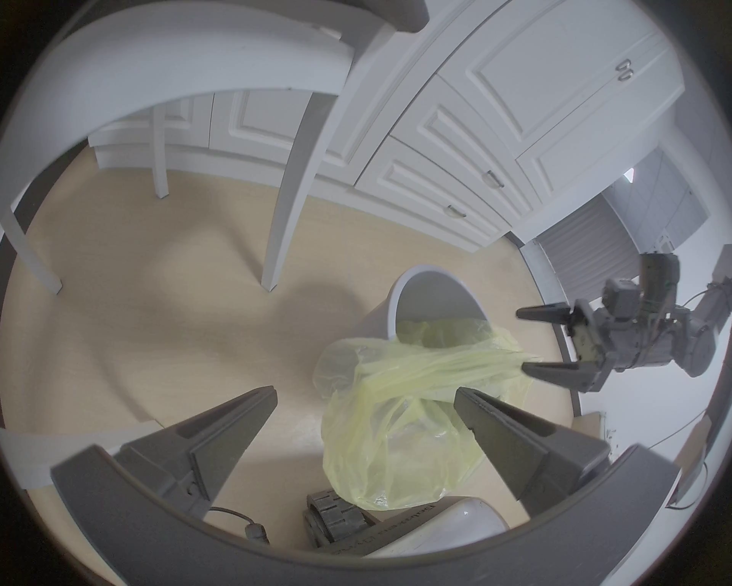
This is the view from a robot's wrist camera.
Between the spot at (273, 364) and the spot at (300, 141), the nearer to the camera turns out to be the spot at (300, 141).
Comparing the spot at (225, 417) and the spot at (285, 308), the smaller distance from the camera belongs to the spot at (225, 417).
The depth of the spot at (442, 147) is 440 mm.
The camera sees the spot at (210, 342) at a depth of 278 mm.
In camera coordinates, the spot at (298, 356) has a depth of 350 mm.
